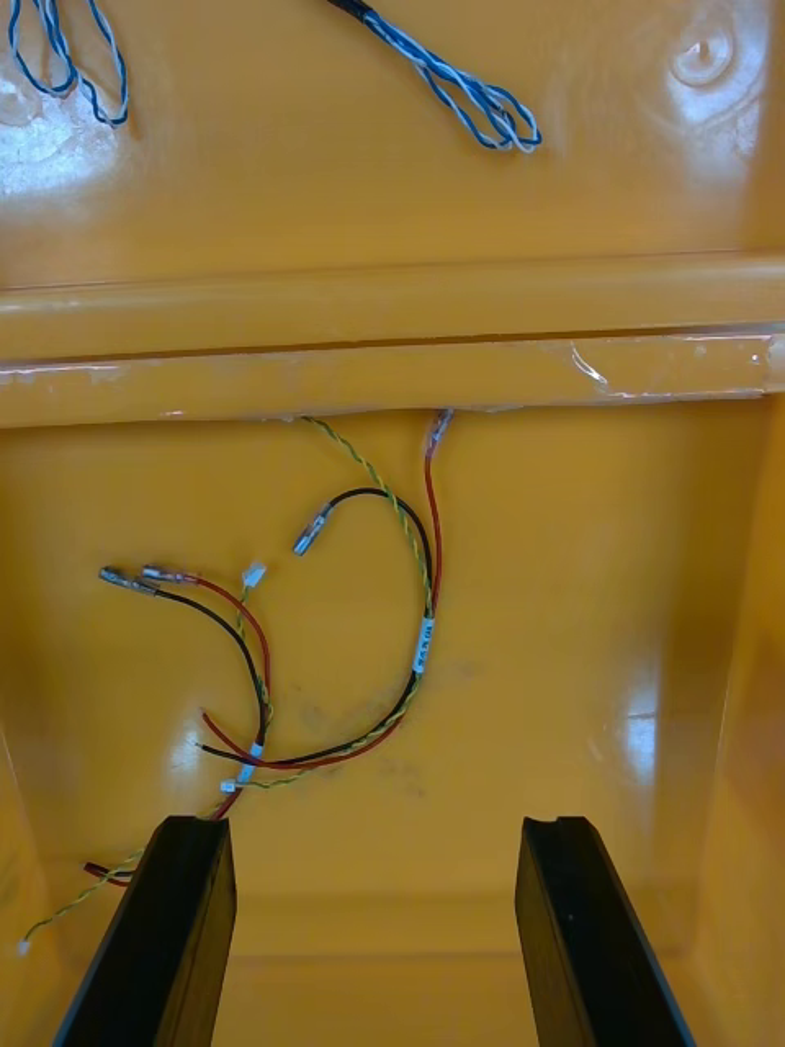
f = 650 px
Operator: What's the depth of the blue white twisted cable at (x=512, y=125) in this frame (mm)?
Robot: 194 millimetres
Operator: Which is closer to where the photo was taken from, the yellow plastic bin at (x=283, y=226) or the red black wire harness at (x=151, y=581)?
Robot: the yellow plastic bin
